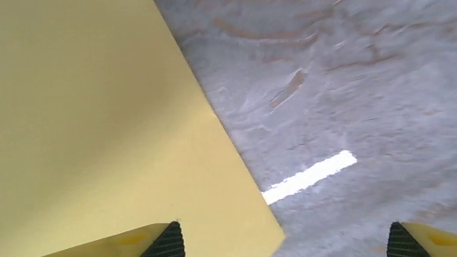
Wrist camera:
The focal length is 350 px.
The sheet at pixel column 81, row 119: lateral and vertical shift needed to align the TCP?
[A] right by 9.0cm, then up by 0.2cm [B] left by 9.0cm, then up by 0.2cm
B
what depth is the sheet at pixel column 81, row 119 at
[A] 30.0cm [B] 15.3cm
B
